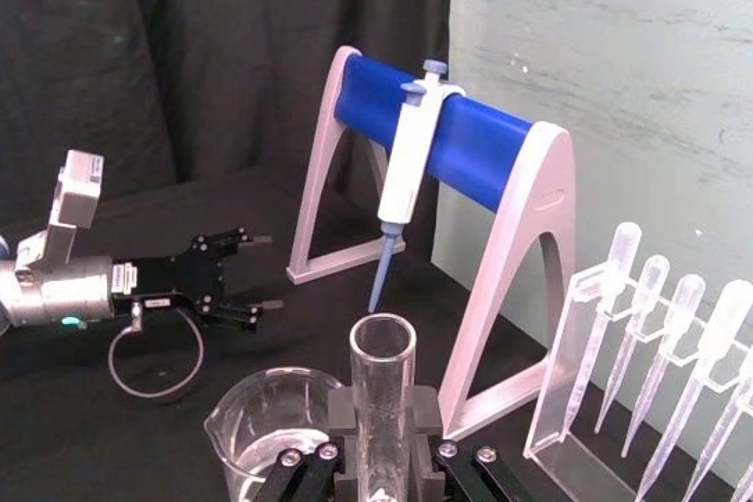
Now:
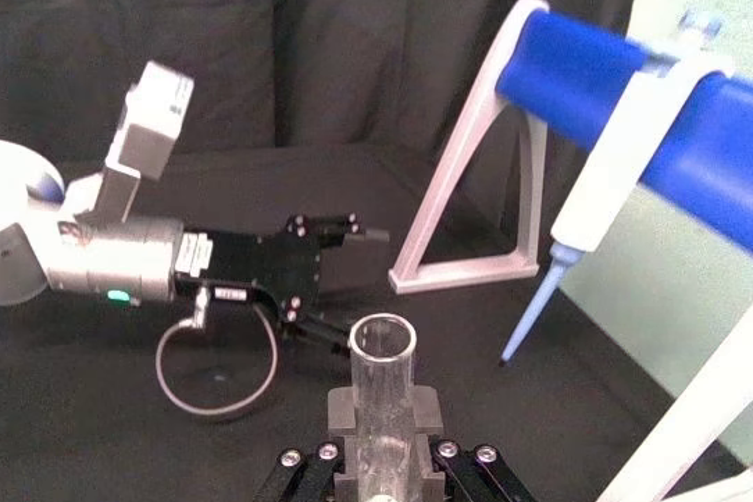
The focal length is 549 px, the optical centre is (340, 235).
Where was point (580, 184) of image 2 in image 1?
[388, 180]
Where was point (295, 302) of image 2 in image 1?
[207, 299]
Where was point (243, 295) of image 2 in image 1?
[167, 302]
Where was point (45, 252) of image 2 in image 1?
[7, 298]
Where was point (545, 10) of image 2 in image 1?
[357, 54]
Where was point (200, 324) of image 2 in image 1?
[139, 328]
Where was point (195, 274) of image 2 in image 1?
[127, 292]
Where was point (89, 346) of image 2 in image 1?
[49, 373]
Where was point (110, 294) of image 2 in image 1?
[64, 320]
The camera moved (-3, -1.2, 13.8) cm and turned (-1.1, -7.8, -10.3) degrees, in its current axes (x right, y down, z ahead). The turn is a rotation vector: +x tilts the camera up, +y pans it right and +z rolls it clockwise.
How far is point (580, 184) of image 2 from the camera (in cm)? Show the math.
In image 1: (388, 180)
Lens distortion: small
With the camera's turn undone = (388, 180) rotated by (1.1, 7.8, 10.3) degrees = (475, 185)
Shift in x = 475 - 580 = -105 px
Pixels from centre = 475 - 340 = 135 px
Depth = (focal length * move right - pixels from centre * move ahead) / shift = (549 * (-3) - 135 * 13.8) / (-105) = (-1647 - 1863) / (-105) = -3510 / (-105) = 33.4 cm
